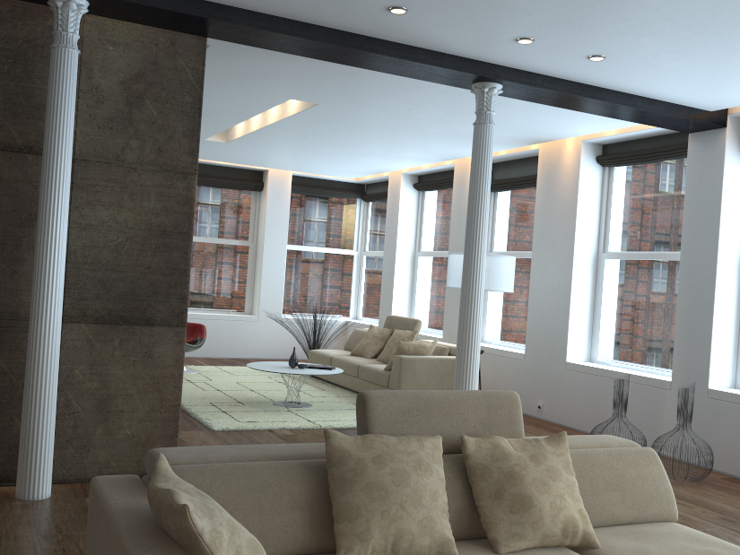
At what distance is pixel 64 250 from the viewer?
4.59 m

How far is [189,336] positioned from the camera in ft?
34.7

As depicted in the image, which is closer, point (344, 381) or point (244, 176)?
point (344, 381)

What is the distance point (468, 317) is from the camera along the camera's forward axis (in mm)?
5850

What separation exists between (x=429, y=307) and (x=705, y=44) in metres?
6.97

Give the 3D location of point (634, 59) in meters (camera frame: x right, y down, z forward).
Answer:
(1.78, -1.47, 5.38)

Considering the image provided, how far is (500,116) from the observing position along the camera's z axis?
7.43m

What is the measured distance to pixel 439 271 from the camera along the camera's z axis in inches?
448

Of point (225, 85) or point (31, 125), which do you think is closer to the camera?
point (31, 125)

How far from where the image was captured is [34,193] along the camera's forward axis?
4754mm

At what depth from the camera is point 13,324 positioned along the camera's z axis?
473 cm

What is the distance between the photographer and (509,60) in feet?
18.4

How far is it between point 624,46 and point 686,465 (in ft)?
11.2

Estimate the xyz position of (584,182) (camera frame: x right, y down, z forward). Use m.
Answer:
(2.26, -1.00, 8.43)

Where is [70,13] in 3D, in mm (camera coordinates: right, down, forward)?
(-1723, -1517, 4543)

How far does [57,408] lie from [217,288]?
25.4 ft

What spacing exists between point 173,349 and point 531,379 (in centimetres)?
487

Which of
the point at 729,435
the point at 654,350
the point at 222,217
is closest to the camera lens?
the point at 729,435

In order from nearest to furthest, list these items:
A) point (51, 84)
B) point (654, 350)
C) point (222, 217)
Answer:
point (51, 84)
point (654, 350)
point (222, 217)

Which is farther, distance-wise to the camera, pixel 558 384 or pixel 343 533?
pixel 558 384

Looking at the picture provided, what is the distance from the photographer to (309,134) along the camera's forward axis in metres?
9.13

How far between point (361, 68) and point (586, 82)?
170 centimetres

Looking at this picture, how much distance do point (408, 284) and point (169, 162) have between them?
282 inches
